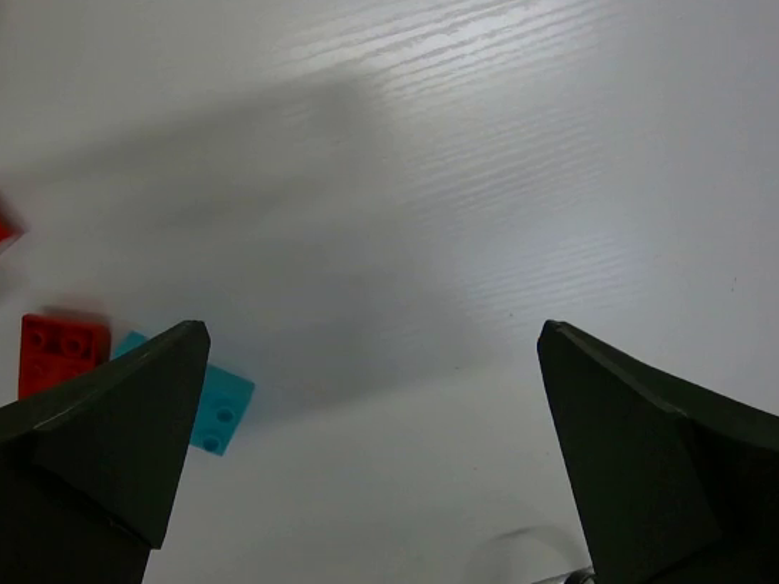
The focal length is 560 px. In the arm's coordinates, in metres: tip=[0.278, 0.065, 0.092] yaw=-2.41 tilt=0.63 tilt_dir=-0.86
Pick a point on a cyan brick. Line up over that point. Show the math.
Cyan brick: pixel (218, 408)
Going straight down, the gripper lands at: (369, 241)
Error right in the image ~ -0.070 m
Error up in the image ~ -0.075 m
Image right, in the arm's axes = (cos(yaw), sin(yaw)) = (cos(-2.41), sin(-2.41)) = (-0.744, -0.668)
Image up, in the arm's axes = (-sin(yaw), cos(yaw)) = (0.668, -0.744)
Move = error right * image right + error up * image up = -0.070 * (-0.744, -0.668) + (-0.075) * (0.668, -0.744) = (0.002, 0.103) m
Target = tip + move = (0.278, 0.065) + (0.002, 0.103) = (0.280, 0.168) m
Distance to move = sqrt(0.002**2 + 0.103**2) = 0.103 m
Already lined up (within 0.02 m)? 0.103 >= 0.02, so no
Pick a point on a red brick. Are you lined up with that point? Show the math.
Red brick: pixel (60, 349)
Going straight down, the gripper lands at: (369, 241)
Error right in the image ~ -0.135 m
Error up in the image ~ -0.043 m
Image right, in the arm's axes = (cos(yaw), sin(yaw)) = (cos(-2.41), sin(-2.41)) = (-0.744, -0.668)
Image up, in the arm's axes = (-sin(yaw), cos(yaw)) = (0.668, -0.744)
Move = error right * image right + error up * image up = -0.135 * (-0.744, -0.668) + (-0.043) * (0.668, -0.744) = (0.072, 0.122) m
Target = tip + move = (0.278, 0.065) + (0.072, 0.122) = (0.350, 0.187) m
Distance to move = sqrt(0.072**2 + 0.122**2) = 0.142 m
Lined up (within 0.02 m)? 0.142 >= 0.02, so no
